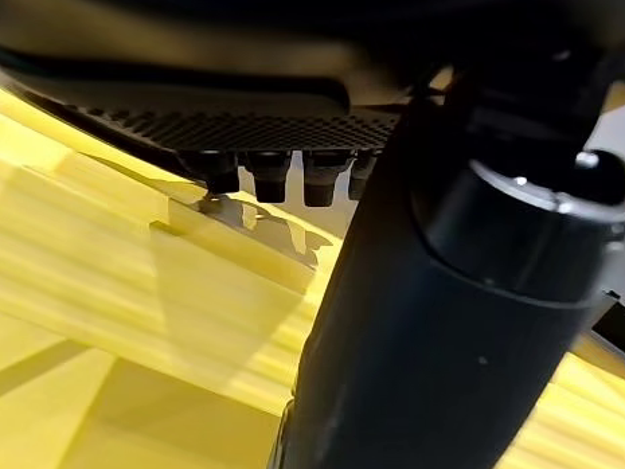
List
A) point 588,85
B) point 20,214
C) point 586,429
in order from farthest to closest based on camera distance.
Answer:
point 586,429, point 20,214, point 588,85

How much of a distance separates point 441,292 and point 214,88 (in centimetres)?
4.9

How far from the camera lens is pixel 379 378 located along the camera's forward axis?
0.079m

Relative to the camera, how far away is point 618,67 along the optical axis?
64 millimetres

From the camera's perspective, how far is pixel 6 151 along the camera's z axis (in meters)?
0.100

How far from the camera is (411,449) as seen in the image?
0.081m

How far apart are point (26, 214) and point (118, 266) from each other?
26 mm

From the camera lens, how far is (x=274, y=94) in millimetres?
63

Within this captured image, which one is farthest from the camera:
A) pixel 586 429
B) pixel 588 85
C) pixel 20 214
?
pixel 586 429

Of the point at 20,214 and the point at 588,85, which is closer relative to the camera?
the point at 588,85

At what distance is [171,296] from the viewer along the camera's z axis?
10.9 centimetres

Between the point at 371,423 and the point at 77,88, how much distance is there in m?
0.080

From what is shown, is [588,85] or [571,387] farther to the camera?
[571,387]

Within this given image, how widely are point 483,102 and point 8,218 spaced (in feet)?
0.362

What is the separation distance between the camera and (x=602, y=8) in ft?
0.179

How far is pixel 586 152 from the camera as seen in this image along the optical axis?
0.068 m

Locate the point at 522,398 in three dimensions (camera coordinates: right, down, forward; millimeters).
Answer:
(37, 29, 74)

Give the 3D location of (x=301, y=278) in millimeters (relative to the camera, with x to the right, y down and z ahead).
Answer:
(-3, 13, 119)

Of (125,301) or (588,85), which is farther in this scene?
(125,301)

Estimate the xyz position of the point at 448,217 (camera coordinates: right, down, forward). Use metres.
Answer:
(0.021, -0.003, 0.065)

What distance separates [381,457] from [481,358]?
0.031 meters

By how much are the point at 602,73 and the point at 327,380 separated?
0.074 meters

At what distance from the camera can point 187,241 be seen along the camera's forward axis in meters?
0.108
